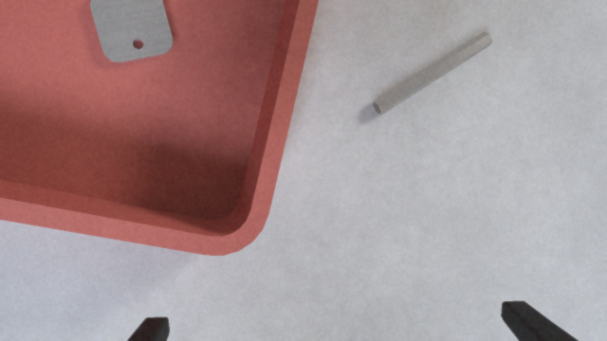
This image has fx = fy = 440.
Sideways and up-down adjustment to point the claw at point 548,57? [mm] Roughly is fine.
Right 121 mm, then up 67 mm
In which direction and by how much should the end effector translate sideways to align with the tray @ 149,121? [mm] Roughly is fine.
Left 68 mm
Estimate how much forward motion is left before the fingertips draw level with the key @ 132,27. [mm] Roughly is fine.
81 mm
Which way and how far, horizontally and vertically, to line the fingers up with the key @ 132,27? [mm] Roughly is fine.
Left 73 mm, then up 77 mm
